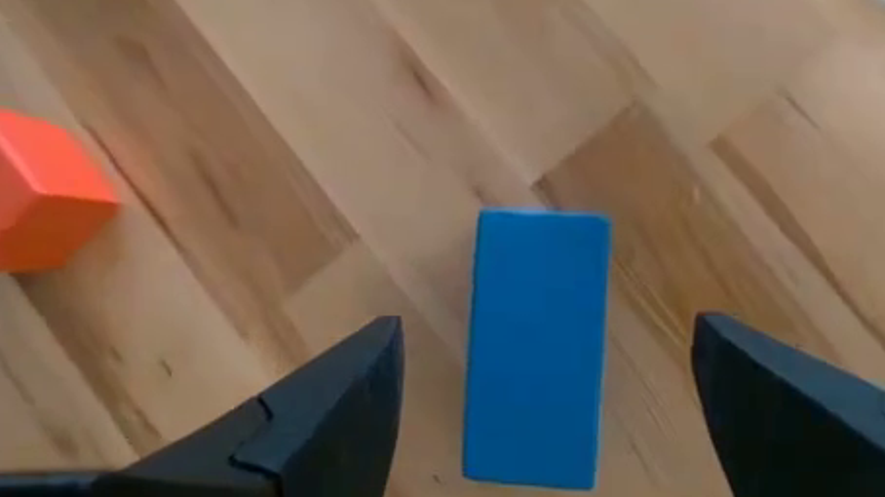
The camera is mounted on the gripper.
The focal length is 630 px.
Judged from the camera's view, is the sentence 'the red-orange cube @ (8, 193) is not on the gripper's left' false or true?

false

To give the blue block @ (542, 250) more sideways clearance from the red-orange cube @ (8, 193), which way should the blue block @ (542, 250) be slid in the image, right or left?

right

